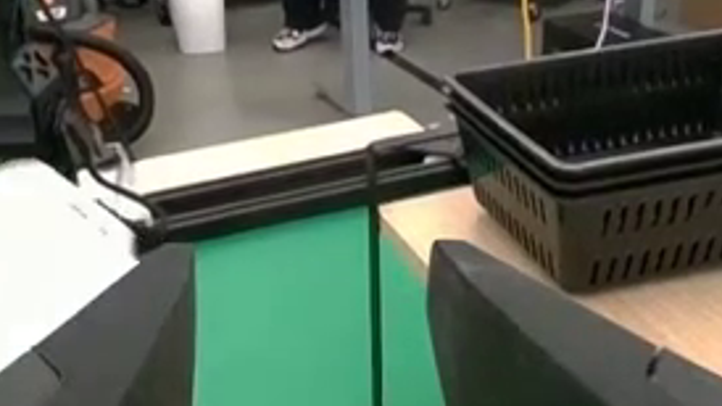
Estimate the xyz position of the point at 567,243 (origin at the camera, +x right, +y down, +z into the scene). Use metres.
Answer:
(0.075, 0.014, 0.334)

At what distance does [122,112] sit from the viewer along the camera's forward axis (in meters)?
2.714

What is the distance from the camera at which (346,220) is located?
0.707m

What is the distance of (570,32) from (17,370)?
331.1 centimetres

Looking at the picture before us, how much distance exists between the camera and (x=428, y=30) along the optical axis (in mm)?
3598

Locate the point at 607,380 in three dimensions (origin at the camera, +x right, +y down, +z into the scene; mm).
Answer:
(19, 14, 73)

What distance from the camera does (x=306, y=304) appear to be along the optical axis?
1.974 feet

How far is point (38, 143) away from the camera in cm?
58.8

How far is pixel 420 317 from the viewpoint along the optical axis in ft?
1.927

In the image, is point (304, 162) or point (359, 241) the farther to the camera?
point (304, 162)

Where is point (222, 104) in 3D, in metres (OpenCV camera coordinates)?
(-0.503, -0.357, 3.015)

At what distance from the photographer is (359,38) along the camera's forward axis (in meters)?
2.792

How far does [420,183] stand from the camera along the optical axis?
0.759 meters

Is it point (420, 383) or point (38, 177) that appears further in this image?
point (38, 177)

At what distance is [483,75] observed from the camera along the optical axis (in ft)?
1.296

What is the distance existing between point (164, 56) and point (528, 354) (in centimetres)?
358.6

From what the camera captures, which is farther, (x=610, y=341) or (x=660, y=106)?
(x=660, y=106)

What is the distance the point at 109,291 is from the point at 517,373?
0.041 m

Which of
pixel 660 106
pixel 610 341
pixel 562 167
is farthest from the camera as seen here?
pixel 660 106

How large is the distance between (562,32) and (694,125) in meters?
2.914

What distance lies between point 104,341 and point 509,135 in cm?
28.2

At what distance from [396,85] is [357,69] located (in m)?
0.281

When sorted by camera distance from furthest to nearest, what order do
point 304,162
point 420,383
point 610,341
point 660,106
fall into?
point 304,162, point 420,383, point 660,106, point 610,341
